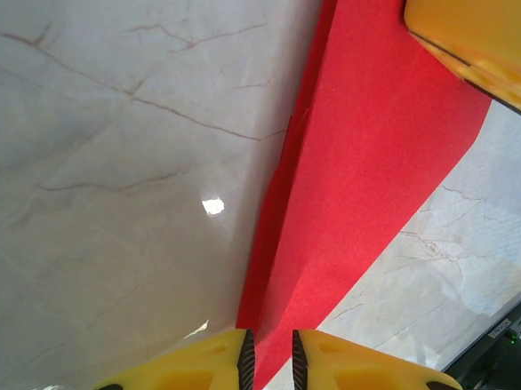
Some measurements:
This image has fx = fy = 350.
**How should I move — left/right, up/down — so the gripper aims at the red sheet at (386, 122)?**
right: 0.03 m / up: 0.05 m

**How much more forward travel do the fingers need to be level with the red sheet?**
0.04 m

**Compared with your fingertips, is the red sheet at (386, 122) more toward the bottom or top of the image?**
top

